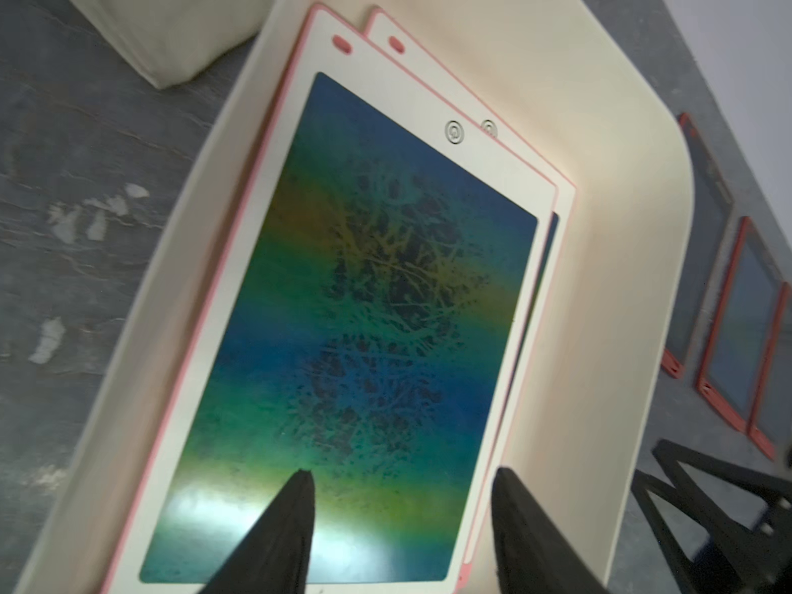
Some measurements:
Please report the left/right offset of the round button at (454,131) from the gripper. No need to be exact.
Right 4 centimetres.
